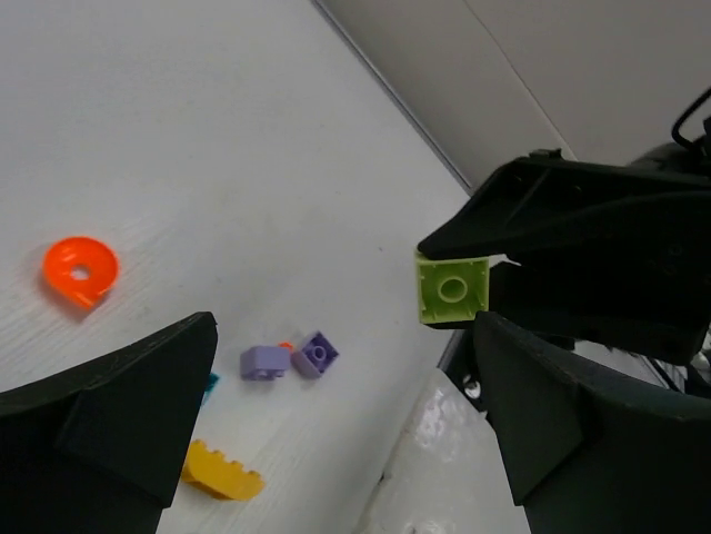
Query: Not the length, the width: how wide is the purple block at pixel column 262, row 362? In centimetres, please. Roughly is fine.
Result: 3 centimetres wide.
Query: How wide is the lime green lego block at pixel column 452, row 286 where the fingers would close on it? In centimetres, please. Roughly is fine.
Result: I'd put it at 3 centimetres.
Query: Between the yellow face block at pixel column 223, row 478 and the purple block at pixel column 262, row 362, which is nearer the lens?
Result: The yellow face block, I think.
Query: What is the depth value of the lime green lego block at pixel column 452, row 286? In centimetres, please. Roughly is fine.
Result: That's 20 centimetres.
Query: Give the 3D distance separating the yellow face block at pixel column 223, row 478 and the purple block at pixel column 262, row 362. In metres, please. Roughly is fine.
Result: Somewhere around 0.09 metres.
